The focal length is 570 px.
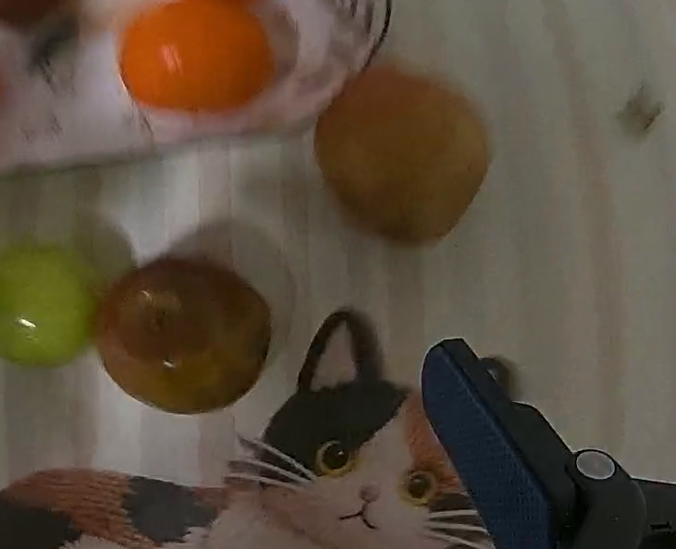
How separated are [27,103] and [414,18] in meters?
0.200

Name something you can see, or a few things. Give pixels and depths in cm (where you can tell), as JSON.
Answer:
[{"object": "patterned oval plate", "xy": [328, 77]}, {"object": "red-brown apple", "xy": [185, 333], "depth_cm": 19.2}, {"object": "brown pear", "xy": [402, 155], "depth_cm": 18.8}]

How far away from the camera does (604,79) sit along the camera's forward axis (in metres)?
0.245

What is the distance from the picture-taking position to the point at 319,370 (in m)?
0.241

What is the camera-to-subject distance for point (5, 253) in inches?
8.33

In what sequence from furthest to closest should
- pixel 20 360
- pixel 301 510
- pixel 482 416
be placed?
pixel 301 510 > pixel 20 360 > pixel 482 416

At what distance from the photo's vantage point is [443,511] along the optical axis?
233mm

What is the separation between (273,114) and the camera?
9.15 inches

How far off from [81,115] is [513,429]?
0.241m

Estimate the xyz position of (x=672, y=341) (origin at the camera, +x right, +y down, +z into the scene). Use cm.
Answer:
(15.8, 3.6, 23.4)

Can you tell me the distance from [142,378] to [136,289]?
3.2 centimetres

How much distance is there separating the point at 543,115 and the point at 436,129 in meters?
0.087

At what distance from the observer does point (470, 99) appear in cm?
24.8

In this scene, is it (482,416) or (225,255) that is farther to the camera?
(225,255)

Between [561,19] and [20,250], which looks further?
[561,19]

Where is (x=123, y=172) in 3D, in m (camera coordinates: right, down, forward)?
(-0.100, -0.047, 0.252)

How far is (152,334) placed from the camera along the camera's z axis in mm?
191

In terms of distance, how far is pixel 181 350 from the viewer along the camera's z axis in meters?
0.191
